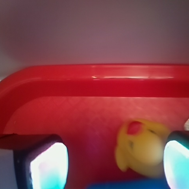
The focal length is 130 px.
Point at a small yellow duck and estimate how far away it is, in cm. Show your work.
Pixel: (140, 147)
Edges: (136, 171), (146, 120)
Size in the image = sqrt((146 - 136)^2 + (171 - 120)^2) = 52 px
Real size ≈ 3.5 cm
Distance = focal length * real size / size in the image = 130 * 3.5 / 52 = 8.8 cm
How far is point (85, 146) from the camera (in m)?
0.092
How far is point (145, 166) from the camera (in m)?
0.083
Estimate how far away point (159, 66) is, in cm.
8.7
